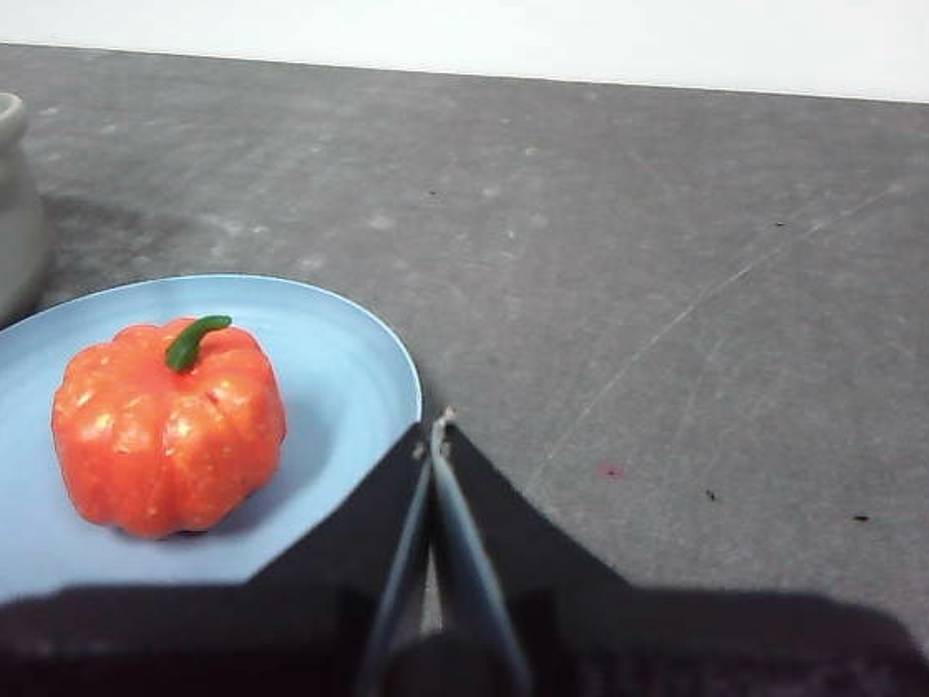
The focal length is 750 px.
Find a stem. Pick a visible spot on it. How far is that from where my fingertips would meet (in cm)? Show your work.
Where the fingertips would meet: at (432, 440), depth: about 13.4 cm
Stem: at (181, 352), depth: about 25.5 cm
Forward = object depth - fingertip depth = 25.5 - 13.4 = 12.1 cm
Right of the fingertips: about -8.6 cm
Down from the fingertips: about -0.7 cm
Total distance = sqrt(forward^2 + right^2 + down^2) = sqrt(12.1^2 + (-8.6)^2 + (-0.7)^2) = 14.9 cm
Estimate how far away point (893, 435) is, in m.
0.312
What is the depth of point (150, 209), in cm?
49.0
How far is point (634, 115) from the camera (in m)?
0.647
